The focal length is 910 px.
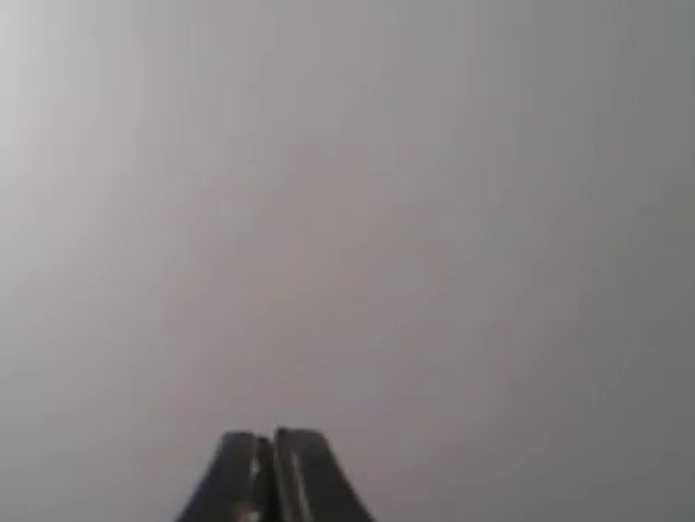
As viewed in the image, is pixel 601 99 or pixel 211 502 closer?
pixel 211 502

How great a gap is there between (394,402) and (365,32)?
0.440ft

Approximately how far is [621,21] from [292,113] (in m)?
0.123

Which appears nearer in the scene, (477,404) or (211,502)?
(211,502)

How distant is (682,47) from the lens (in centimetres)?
34.0

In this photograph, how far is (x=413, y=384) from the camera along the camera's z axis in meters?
0.326

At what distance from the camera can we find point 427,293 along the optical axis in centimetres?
32.8

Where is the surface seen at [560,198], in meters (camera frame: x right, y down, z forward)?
(0.076, -0.022, 0.334)

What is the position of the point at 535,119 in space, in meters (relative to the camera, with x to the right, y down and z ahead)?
(0.067, -0.051, 0.336)

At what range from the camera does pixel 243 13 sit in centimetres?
33.0

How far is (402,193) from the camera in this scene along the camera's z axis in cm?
33.0

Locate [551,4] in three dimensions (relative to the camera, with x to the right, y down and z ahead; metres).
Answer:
(0.074, -0.093, 0.339)

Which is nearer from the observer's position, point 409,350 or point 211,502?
point 211,502

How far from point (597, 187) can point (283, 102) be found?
117mm

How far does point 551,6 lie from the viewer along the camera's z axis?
33.9 cm

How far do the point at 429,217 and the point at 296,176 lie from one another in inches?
1.97

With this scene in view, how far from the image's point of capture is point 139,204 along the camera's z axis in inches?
12.70

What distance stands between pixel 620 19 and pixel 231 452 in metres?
0.281

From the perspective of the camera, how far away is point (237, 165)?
32.6cm

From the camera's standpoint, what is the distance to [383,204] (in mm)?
329

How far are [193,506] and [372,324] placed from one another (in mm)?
234
